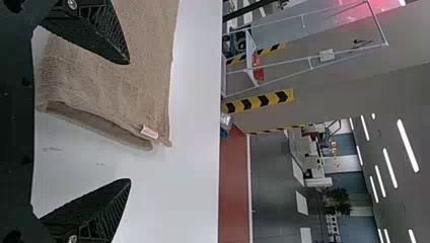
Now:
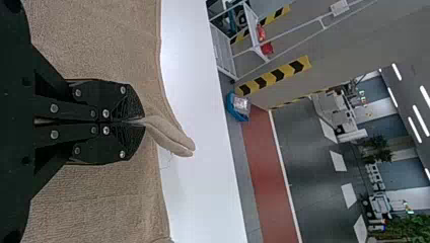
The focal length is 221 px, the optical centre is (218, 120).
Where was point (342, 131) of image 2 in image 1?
[310, 175]
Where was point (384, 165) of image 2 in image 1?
[343, 218]
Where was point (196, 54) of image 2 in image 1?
[209, 28]
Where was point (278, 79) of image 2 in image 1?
[262, 104]
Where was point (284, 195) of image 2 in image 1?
[245, 220]
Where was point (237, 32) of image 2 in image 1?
[235, 55]
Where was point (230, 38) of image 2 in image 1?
[227, 59]
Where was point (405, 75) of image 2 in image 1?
[372, 136]
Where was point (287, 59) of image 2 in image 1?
[274, 88]
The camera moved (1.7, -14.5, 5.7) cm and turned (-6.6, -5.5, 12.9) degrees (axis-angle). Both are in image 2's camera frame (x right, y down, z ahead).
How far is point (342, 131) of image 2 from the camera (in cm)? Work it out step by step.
Same point in image 1: (310, 175)
Lens distortion: small
Without the rotation = (310, 175) rotated by (6.6, 5.5, -12.9) degrees = (342, 126)
Shift in y = 126 - 131 = -5 px, too small to triangulate
Estimated depth ≈ 819.9 cm
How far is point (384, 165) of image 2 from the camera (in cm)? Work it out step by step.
Same point in image 1: (343, 218)
Lens distortion: small
Without the rotation = (343, 218) rotated by (6.6, 5.5, -12.9) degrees = (384, 161)
Shift in y = 161 - 165 = -4 px, too small to triangulate
Estimated depth ≈ 1157.2 cm
